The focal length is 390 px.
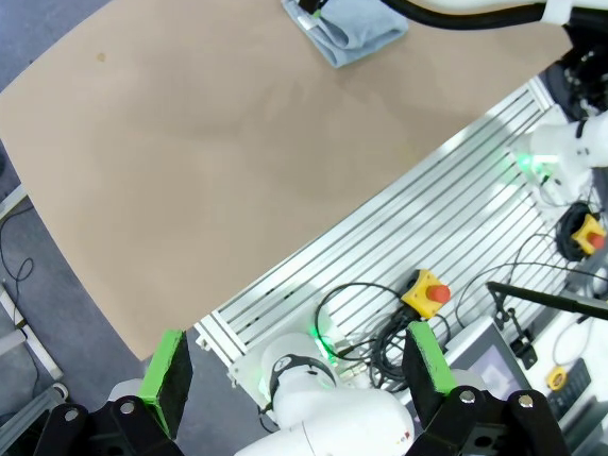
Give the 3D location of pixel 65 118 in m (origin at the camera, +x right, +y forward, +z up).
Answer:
(-0.432, 0.590, 0.201)

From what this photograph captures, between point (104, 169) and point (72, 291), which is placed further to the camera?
point (72, 291)

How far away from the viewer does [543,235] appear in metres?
0.874

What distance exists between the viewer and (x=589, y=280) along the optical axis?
2.868 ft

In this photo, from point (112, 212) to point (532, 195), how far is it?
0.945 metres

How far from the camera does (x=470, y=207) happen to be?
0.839 m

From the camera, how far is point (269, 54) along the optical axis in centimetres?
63.3

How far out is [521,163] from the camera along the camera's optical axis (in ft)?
2.774

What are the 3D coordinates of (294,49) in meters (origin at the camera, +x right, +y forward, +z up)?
(-0.015, 0.638, 0.317)

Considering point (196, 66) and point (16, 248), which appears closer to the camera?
point (196, 66)

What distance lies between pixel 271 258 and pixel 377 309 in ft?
0.989

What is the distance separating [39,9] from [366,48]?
1.719 metres

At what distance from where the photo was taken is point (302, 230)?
2.137ft

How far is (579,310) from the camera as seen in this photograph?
51.9cm

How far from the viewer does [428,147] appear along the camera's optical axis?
0.674m

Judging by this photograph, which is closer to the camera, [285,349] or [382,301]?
[285,349]

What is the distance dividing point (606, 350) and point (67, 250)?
1409 millimetres

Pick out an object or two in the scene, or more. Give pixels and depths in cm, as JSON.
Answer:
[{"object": "yellow emergency-stop button", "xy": [427, 292], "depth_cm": 76.1}]
